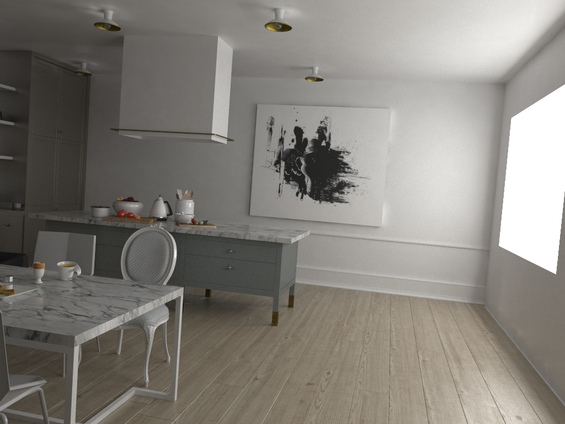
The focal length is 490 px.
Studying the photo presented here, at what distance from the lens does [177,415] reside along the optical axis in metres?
2.33

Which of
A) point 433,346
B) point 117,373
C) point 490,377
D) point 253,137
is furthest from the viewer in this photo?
point 253,137

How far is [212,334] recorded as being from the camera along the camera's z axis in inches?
141

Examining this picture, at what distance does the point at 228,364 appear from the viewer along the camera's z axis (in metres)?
3.04

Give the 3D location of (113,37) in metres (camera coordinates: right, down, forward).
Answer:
(-1.56, -1.61, 4.52)

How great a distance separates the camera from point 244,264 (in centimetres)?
397

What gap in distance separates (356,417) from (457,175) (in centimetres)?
357

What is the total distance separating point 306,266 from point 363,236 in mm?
762

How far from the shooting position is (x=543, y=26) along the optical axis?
3429 millimetres

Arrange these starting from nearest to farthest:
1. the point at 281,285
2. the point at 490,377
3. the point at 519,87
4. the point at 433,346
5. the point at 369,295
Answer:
the point at 490,377
the point at 433,346
the point at 281,285
the point at 519,87
the point at 369,295

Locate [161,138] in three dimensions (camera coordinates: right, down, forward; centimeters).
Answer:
(-119, -72, 480)

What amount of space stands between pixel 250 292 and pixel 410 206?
93.2 inches

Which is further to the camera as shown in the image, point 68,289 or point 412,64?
point 412,64

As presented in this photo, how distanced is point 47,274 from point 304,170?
11.6 ft

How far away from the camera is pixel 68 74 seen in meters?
5.90

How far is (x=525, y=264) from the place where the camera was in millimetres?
3869

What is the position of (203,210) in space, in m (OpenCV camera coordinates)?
(-0.97, -0.02, 6.01)

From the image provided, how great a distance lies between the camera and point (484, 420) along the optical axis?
2.52m

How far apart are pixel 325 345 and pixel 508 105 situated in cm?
319

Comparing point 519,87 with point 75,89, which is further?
point 75,89

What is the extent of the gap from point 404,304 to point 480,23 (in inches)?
109

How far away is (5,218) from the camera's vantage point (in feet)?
16.7

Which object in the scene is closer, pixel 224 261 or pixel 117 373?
pixel 117 373
